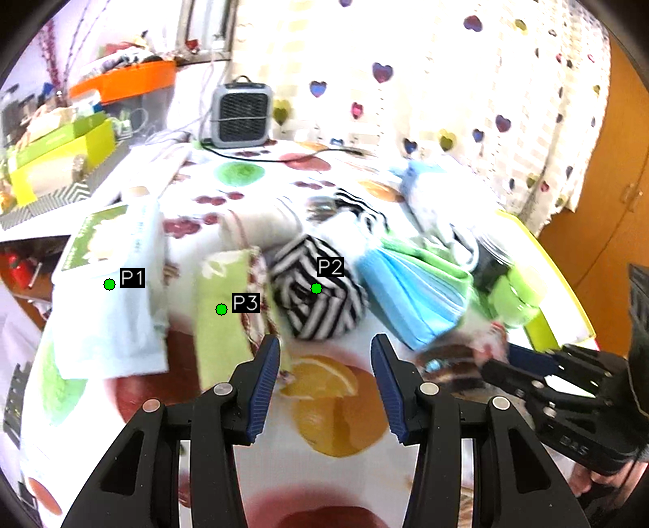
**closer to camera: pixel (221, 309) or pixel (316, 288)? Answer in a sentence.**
Pixel (221, 309) is closer to the camera.

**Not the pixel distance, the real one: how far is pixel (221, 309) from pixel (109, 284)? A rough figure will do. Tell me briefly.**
Somewhere around 7 centimetres.

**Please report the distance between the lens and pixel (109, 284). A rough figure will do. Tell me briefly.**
Somewhere near 11 centimetres.

